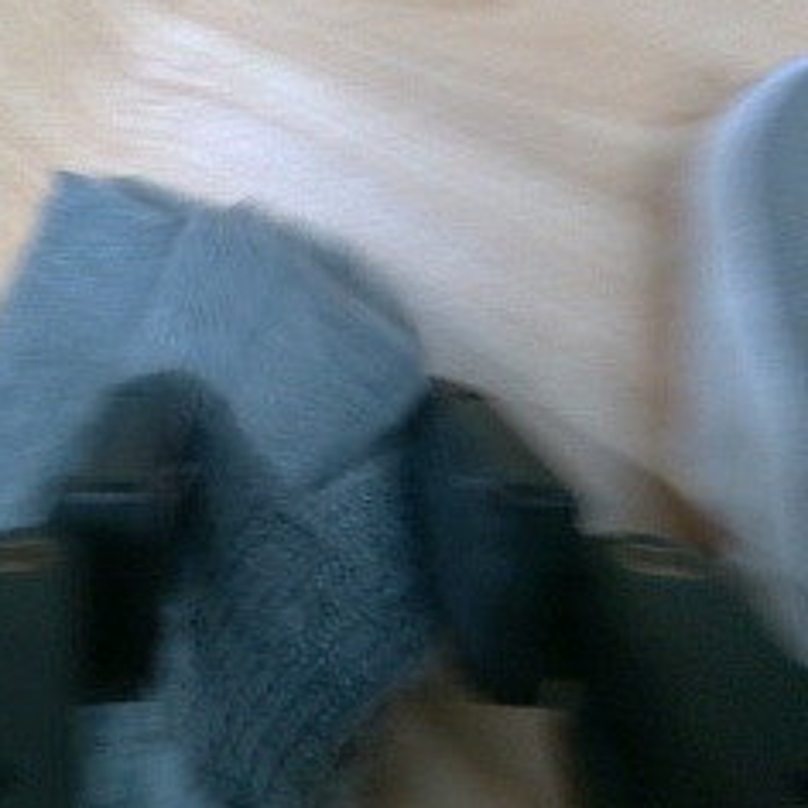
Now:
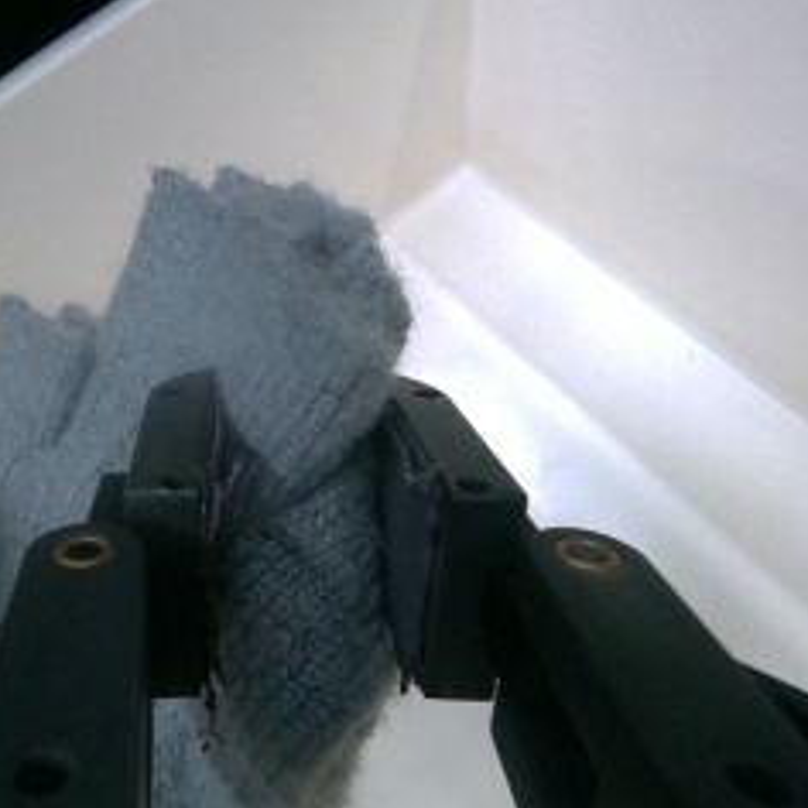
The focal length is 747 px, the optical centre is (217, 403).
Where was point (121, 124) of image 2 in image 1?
out of view
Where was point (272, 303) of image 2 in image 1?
moved
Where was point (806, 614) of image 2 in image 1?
out of view
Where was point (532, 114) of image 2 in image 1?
out of view
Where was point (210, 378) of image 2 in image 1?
moved
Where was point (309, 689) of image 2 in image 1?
moved
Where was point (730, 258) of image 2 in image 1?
out of view
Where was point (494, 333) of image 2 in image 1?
out of view
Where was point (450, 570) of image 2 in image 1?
on the gripper
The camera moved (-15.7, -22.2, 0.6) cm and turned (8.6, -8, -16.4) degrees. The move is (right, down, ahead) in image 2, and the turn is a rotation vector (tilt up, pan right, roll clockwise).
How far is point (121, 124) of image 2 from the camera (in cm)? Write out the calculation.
In image 1: out of view, so can't triangulate
Estimated depth ≈ 19.6 cm
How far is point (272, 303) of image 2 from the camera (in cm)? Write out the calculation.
In image 1: it moved, so can't triangulate
Estimated depth ≈ 10.2 cm
